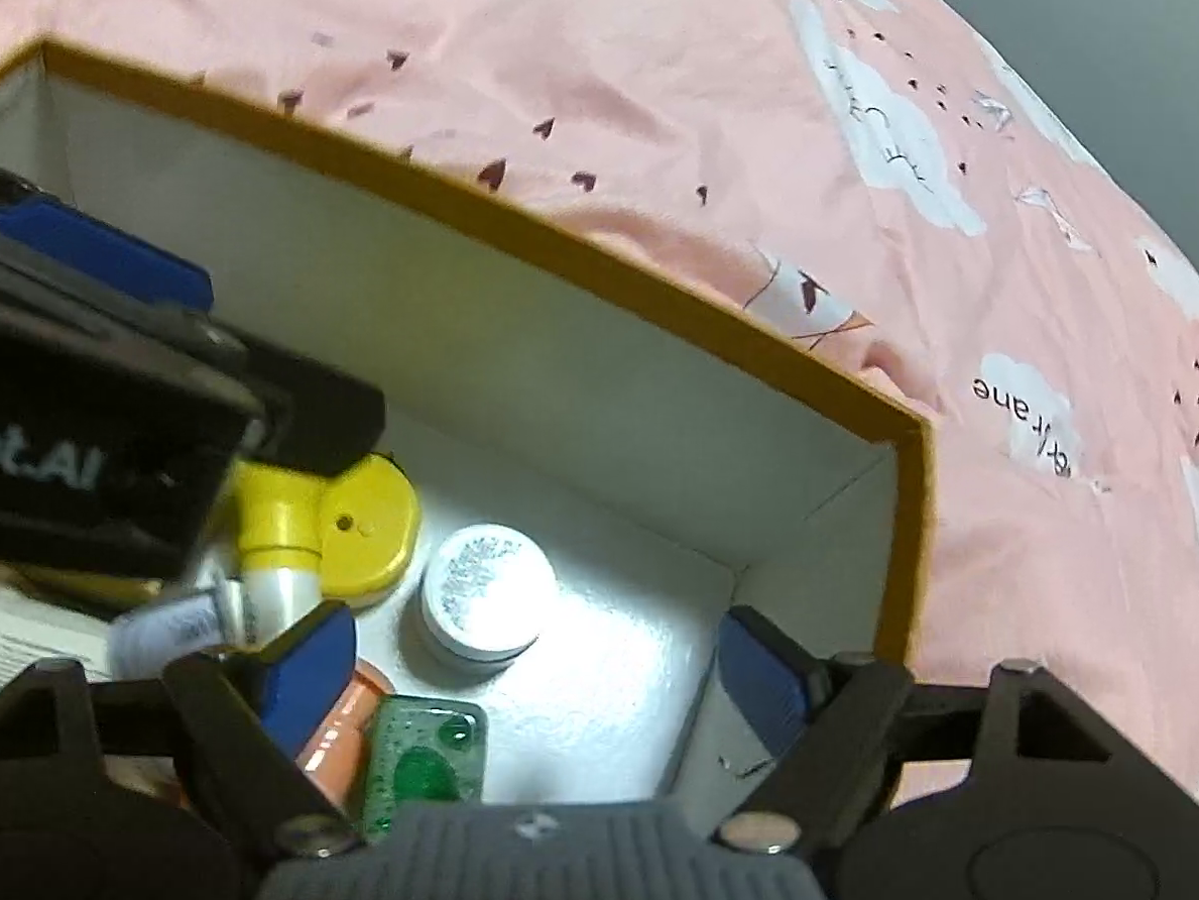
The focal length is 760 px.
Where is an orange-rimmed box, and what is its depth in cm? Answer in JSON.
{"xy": [906, 526], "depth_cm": 17.1}
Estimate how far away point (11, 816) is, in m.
0.049
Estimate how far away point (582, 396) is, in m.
0.228
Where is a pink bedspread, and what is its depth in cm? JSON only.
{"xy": [653, 11], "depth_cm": 41.3}
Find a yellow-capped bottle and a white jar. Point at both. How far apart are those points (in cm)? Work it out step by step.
Yellow-capped bottle: at (351, 531), depth ~ 22.4 cm
White jar: at (487, 591), depth ~ 21.6 cm
Offset across the image ~ 4.5 cm
Depth offset = 22.4 - 21.6 = 0.8 cm
Total distance = sqrt(offset across the image**2 + depth offset**2) = sqrt(4.5**2 + 0.8**2) = 4.6 cm
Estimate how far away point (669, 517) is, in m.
0.261
